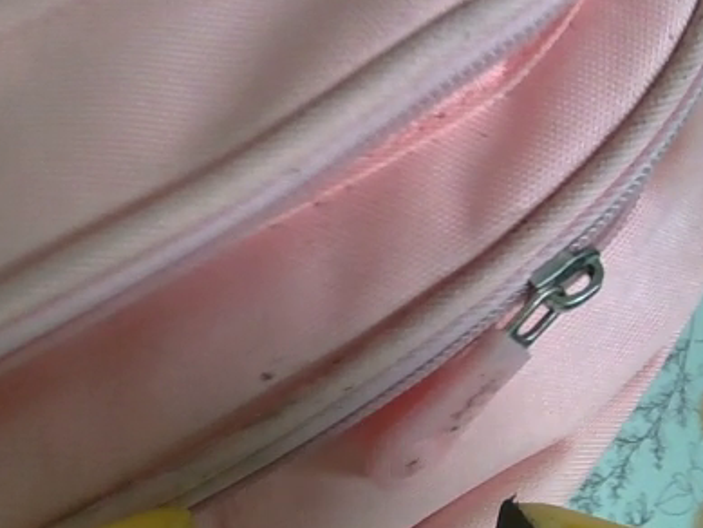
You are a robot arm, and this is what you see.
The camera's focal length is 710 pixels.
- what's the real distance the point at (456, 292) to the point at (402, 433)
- 0.9 inches
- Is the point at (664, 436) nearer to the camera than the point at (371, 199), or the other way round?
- The point at (371, 199)
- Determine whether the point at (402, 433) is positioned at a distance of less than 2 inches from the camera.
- No
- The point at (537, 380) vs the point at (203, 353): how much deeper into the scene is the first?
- 0.9 inches
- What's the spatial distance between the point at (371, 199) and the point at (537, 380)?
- 1.7 inches
